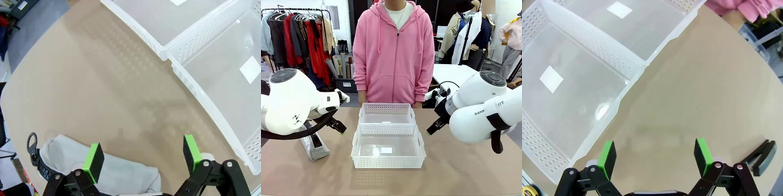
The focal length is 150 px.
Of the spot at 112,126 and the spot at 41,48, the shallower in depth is the spot at 112,126.
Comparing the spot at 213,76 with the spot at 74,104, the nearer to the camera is the spot at 213,76.
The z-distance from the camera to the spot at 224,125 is 15.3 centimetres.
